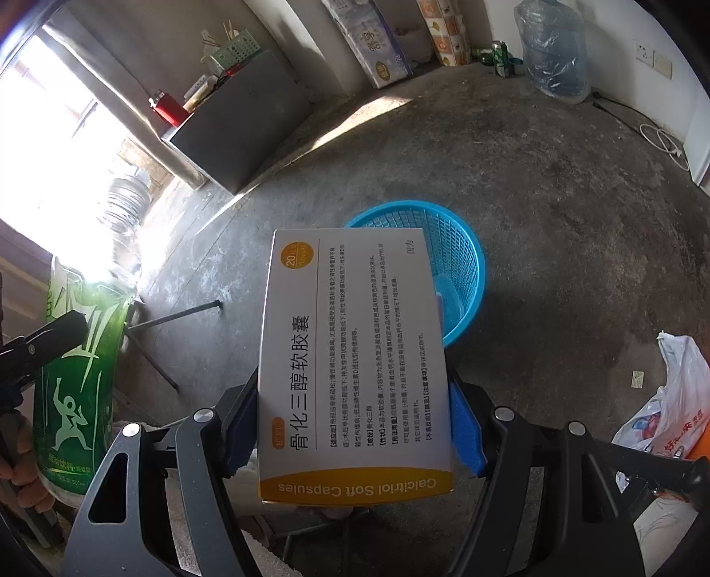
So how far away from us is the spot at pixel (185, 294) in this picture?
approx. 96.9 centimetres
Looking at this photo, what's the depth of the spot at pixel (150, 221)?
approx. 159.0 centimetres
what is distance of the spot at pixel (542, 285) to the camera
approx. 46.1 centimetres
